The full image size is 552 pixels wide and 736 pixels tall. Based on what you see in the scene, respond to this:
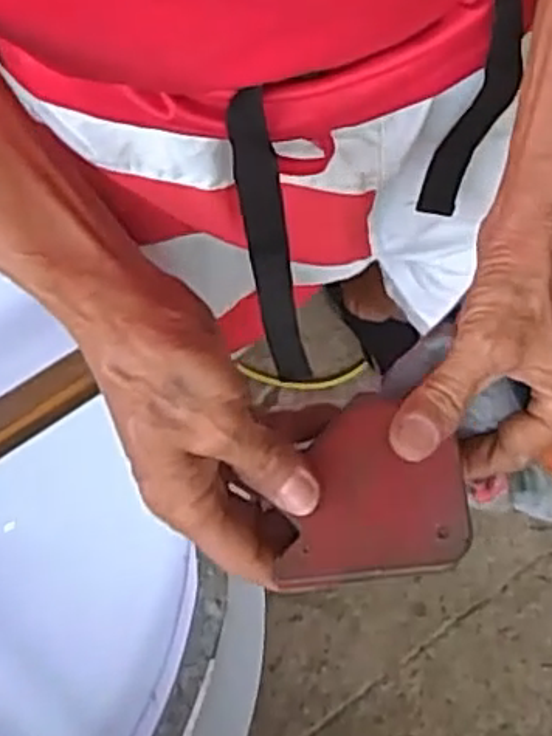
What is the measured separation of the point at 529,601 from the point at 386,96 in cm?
87.9

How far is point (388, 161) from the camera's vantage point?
53.4 centimetres

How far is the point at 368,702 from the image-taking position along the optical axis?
1.141m

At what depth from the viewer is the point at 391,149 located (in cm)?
52.2

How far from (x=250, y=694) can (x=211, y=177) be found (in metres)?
0.400

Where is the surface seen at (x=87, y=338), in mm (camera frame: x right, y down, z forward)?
(-74, -13, 373)

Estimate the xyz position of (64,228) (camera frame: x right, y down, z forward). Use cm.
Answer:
(-8.3, -5.7, 36.7)

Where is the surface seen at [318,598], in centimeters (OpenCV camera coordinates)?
(5.6, 28.4, 118.0)

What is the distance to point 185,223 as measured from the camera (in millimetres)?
596

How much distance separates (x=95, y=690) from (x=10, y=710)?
2.88 inches

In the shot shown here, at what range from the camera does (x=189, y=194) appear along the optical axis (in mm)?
570

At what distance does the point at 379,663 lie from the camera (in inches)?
45.52

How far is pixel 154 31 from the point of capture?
34.8cm

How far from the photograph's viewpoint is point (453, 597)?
1.183 meters

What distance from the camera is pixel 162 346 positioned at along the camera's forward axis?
14.61 inches
